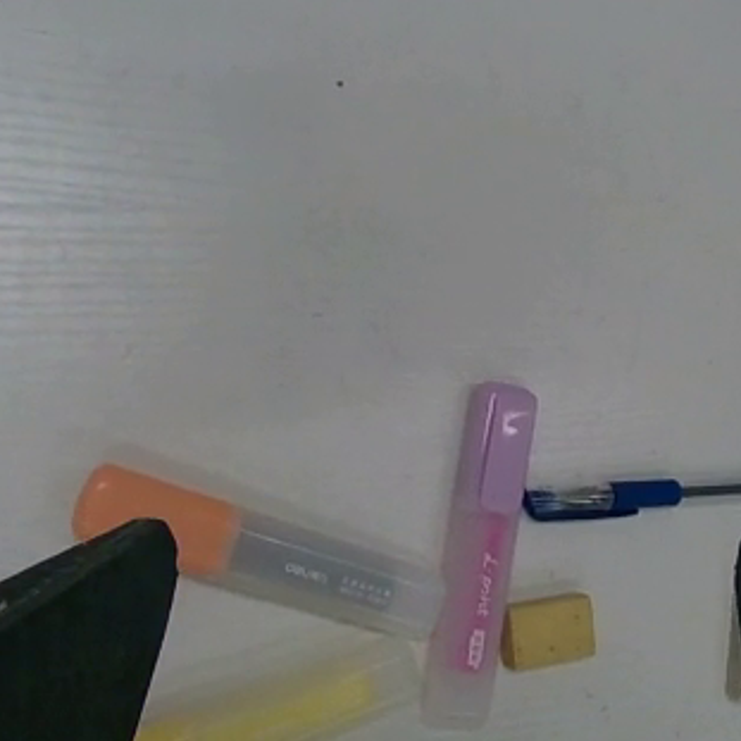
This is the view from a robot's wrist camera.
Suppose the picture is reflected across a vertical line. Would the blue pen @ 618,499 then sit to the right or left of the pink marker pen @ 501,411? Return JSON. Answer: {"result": "left"}
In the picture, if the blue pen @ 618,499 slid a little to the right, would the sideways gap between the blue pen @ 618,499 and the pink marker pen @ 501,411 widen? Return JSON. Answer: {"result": "yes"}
